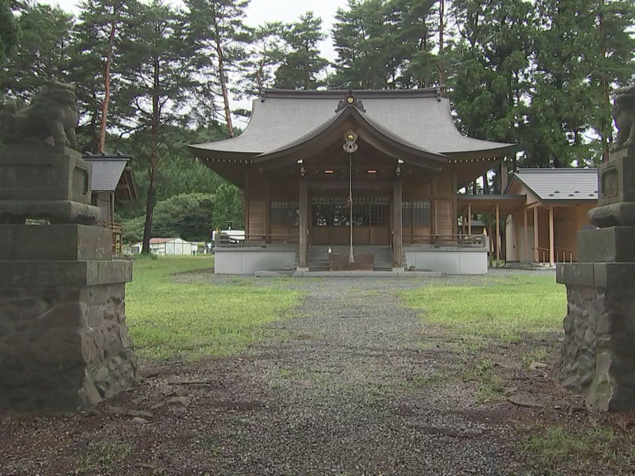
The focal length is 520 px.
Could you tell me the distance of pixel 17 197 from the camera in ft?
10.3

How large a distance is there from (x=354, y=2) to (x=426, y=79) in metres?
8.57

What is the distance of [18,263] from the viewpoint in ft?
9.76

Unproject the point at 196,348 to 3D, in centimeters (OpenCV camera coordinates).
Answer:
(-109, 99, 474)

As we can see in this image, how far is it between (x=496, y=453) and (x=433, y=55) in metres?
26.5

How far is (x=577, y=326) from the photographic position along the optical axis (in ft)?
11.0

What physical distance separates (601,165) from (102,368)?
3.45m

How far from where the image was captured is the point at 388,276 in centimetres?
1359

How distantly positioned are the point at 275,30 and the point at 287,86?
3214 millimetres

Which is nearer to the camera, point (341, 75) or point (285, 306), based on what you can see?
point (285, 306)

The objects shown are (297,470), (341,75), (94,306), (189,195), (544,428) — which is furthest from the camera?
(189,195)

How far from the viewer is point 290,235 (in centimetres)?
1696

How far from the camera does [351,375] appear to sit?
3.77 m

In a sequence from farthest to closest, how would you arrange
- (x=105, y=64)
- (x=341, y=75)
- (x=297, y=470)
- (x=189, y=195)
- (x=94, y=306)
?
(x=189, y=195) > (x=341, y=75) > (x=105, y=64) > (x=94, y=306) > (x=297, y=470)

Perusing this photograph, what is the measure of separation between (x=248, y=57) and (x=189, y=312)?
2286 centimetres

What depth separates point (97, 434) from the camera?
2.66m

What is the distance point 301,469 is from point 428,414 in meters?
0.95

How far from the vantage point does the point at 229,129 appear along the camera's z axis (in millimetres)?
26190

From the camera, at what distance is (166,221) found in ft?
155

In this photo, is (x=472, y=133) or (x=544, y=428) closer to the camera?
(x=544, y=428)

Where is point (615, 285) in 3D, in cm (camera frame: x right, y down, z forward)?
(167, 27, 285)

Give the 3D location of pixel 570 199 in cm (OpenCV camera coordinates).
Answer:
(852, -129, 1718)

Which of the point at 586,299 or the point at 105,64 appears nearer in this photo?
the point at 586,299
